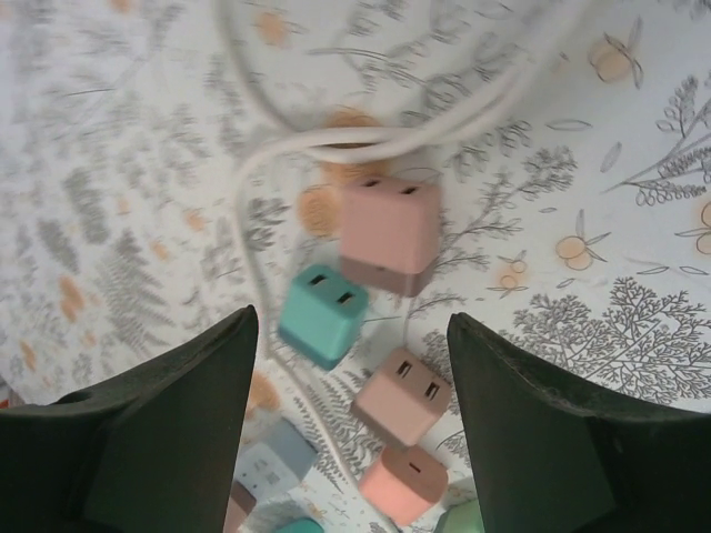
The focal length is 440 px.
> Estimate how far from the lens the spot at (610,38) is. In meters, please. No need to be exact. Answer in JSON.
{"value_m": 0.14}
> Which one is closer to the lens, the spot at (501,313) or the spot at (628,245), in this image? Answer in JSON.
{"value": "spot at (628,245)"}
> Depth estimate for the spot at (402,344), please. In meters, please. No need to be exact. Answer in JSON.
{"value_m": 0.24}
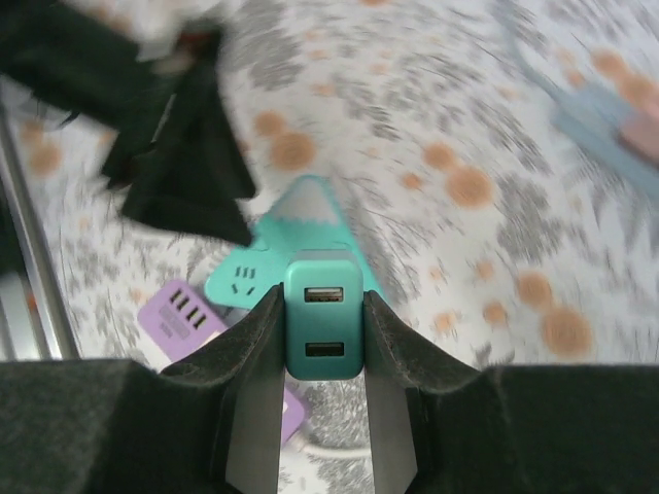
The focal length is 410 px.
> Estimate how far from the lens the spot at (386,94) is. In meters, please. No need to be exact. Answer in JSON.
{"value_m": 0.41}
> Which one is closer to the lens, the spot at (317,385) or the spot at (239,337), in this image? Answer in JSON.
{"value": "spot at (239,337)"}
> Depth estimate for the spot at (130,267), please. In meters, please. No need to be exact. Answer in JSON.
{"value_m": 0.38}
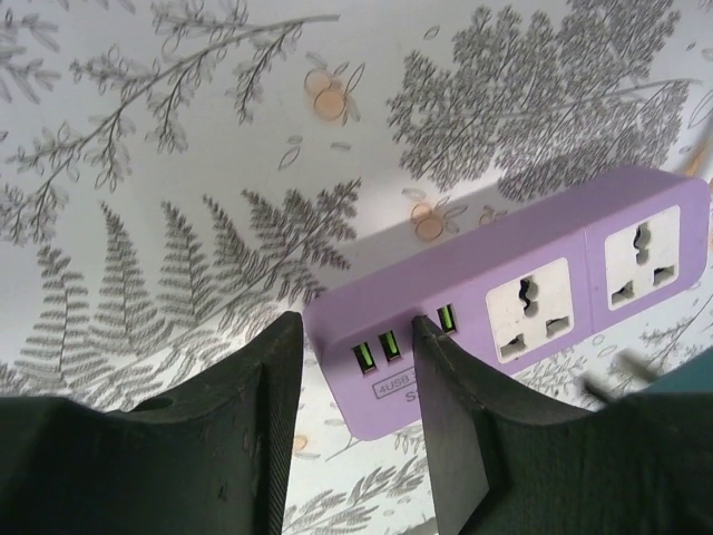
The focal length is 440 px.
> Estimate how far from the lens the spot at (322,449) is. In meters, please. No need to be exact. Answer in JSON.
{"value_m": 0.20}
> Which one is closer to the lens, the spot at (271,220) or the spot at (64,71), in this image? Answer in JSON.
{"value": "spot at (64,71)"}
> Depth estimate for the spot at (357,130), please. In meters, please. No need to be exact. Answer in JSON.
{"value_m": 0.15}
